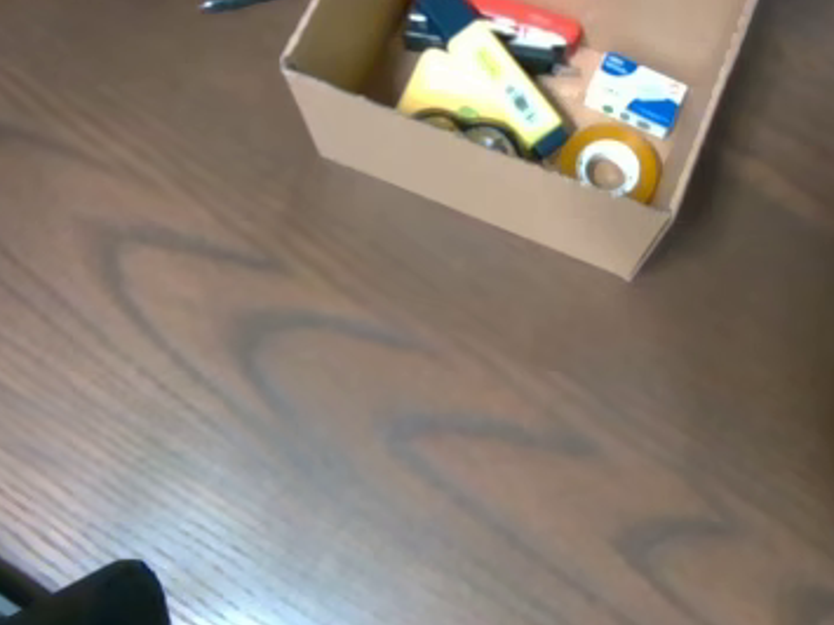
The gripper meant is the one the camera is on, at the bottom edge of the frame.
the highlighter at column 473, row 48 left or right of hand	left
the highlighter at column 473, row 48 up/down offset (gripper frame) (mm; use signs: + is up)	43
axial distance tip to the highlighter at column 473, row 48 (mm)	374
